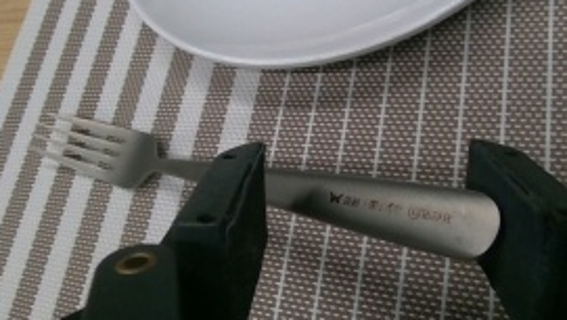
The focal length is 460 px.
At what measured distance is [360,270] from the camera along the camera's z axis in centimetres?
14.2

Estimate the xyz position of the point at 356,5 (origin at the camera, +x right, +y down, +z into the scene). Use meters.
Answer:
(0.027, -0.057, 0.165)

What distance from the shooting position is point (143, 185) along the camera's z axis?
187mm

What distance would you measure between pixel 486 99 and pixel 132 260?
11.8 centimetres

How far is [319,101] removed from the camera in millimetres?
166

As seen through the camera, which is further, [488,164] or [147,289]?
[488,164]

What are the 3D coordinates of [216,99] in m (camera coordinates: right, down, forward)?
(-0.026, -0.024, 0.185)

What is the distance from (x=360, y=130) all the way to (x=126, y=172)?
96 millimetres

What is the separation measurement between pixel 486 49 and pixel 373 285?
0.283ft

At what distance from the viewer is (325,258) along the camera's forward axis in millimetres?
148

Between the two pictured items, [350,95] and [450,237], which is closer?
[450,237]

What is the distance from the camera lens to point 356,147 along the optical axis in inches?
6.08

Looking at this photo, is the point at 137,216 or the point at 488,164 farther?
the point at 137,216

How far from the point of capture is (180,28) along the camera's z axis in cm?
18.2

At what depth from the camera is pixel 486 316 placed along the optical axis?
0.406 ft

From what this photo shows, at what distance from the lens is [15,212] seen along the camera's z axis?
21.2 centimetres
